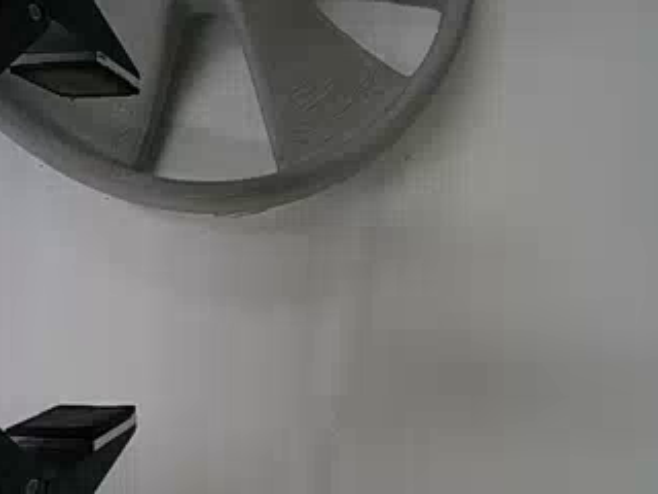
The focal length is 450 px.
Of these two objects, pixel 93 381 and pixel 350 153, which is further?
pixel 93 381

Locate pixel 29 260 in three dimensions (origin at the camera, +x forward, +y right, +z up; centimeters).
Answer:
(26.8, -17.6, -0.8)

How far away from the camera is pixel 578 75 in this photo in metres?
0.285

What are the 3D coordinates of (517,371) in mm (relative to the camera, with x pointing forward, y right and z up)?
(279, 121, -80)

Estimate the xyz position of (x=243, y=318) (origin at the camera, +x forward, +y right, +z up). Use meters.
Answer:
(0.271, -0.051, -0.043)

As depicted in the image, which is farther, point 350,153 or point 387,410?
point 387,410

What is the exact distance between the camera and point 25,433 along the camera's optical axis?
120mm

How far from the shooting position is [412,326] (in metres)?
0.276

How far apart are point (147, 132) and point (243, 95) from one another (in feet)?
0.196

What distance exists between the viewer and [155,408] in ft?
0.880

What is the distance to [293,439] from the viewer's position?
27.1cm

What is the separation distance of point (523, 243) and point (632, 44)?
15.5 centimetres

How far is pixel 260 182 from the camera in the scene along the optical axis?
23.5cm

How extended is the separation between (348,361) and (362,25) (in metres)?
0.208

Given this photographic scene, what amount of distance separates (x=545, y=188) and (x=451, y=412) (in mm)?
157

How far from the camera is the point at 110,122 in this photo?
0.249 metres

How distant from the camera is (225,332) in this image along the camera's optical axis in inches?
10.66

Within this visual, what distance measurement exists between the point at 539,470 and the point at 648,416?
0.274ft

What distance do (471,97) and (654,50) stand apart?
0.434ft

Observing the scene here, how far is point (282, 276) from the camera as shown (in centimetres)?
27.3
